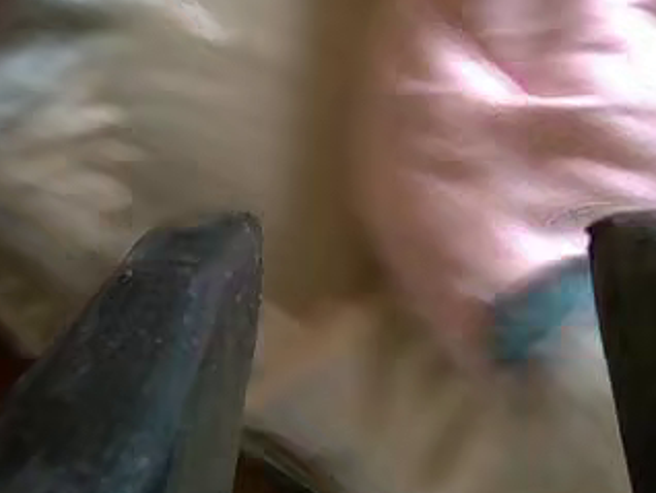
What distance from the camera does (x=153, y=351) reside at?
0.212 ft

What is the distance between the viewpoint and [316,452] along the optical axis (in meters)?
0.246

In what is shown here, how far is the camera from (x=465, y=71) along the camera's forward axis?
188 mm

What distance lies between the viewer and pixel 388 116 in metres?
0.201

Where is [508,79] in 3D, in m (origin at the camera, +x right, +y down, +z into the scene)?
(0.041, -0.038, 0.185)

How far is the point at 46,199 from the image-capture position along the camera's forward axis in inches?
10.40

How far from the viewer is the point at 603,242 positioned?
10.1 centimetres

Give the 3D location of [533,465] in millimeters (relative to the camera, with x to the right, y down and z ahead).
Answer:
(53, 57, 214)

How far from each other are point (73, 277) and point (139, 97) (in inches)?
2.67

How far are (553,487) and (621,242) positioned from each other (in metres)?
0.138

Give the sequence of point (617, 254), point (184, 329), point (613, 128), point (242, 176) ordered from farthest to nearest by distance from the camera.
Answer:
1. point (242, 176)
2. point (613, 128)
3. point (617, 254)
4. point (184, 329)

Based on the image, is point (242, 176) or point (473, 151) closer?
point (473, 151)

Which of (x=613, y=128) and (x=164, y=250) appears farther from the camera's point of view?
(x=613, y=128)

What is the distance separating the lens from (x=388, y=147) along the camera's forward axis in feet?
0.657

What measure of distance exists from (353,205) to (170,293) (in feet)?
0.503

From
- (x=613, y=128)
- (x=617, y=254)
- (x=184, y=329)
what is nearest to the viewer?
(x=184, y=329)

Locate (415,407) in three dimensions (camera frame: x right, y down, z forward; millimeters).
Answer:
(23, 43, 224)

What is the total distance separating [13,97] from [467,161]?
0.149 m

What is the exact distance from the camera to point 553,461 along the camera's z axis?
0.212m

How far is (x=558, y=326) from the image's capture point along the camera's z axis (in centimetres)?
19.1

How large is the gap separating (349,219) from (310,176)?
0.017m

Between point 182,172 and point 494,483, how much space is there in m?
0.123

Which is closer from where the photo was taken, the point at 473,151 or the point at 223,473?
the point at 223,473
